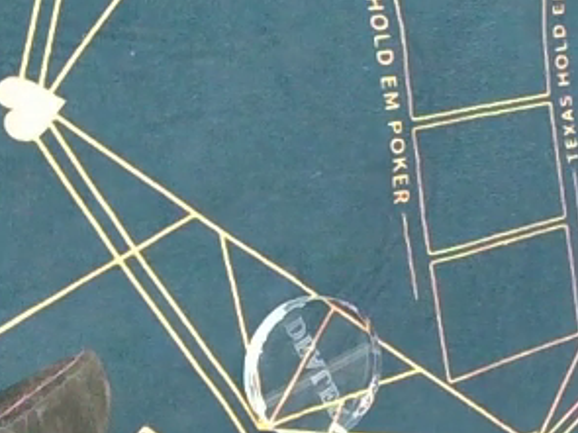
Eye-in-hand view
which farther pixel (x=91, y=328) or pixel (x=539, y=353): Pixel (x=539, y=353).
d_depth(pixel (x=526, y=32), pixel (x=14, y=67)): 3.9 inches.
the disc at (x=314, y=369) depth (from camera): 14.3 inches.
